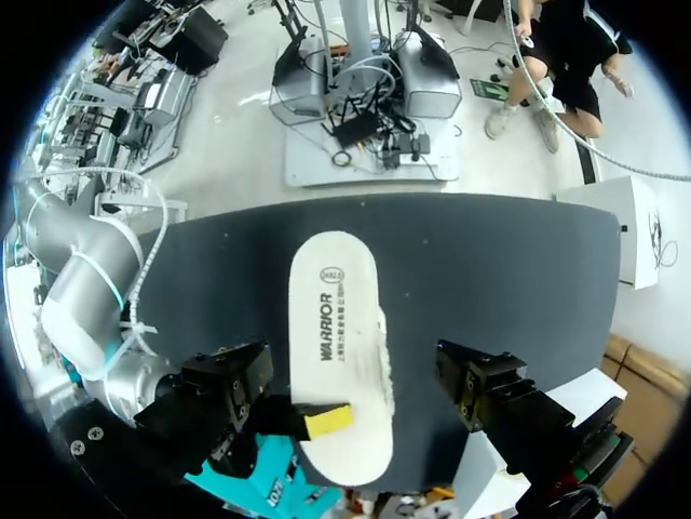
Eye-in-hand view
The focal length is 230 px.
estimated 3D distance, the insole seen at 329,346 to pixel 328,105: 1021mm
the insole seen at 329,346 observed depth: 162mm
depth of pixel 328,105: 828mm
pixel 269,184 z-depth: 1054mm
